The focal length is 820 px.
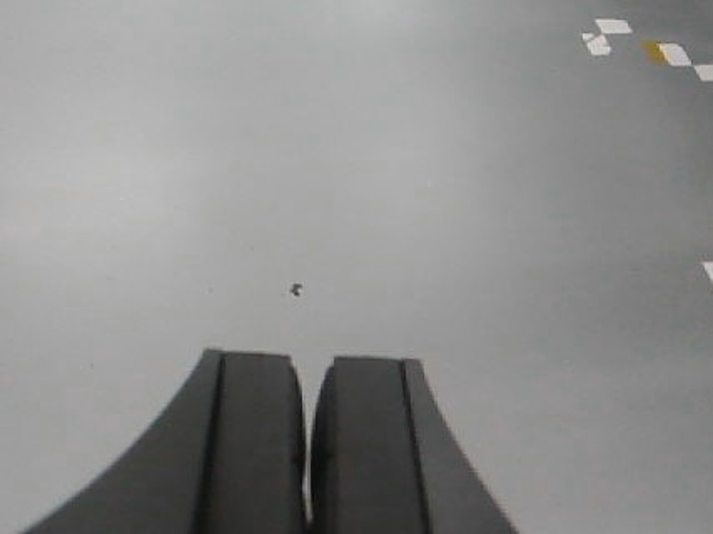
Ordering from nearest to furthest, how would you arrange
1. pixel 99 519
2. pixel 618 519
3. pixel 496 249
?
pixel 99 519, pixel 618 519, pixel 496 249

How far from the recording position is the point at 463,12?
6.095 feet

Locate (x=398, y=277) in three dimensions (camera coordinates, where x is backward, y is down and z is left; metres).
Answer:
(-1.301, 0.017, -0.065)

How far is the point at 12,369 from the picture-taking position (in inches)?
44.08

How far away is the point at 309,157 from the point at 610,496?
0.72m

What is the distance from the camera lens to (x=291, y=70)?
1619 mm

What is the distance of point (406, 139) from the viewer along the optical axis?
1532 millimetres

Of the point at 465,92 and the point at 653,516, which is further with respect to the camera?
the point at 465,92

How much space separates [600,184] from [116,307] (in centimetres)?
90.0

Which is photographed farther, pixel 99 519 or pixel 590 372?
pixel 590 372

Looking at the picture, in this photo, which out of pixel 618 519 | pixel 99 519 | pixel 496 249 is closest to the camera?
pixel 99 519

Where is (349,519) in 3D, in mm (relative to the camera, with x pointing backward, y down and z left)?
(-84, 25, 1)

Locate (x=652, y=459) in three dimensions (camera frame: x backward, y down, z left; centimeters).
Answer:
(-119.8, 26.6, -40.6)

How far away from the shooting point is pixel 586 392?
4.095ft

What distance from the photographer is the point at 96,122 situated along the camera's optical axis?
4.734 ft

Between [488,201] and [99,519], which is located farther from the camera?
[488,201]

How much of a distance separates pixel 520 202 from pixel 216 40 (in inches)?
27.35

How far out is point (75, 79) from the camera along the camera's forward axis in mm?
1516

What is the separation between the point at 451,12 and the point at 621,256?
0.72 meters

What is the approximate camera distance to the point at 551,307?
1.34 meters

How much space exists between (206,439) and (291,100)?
1.50 m

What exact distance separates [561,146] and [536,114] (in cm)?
10.2

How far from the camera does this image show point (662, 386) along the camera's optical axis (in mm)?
1282
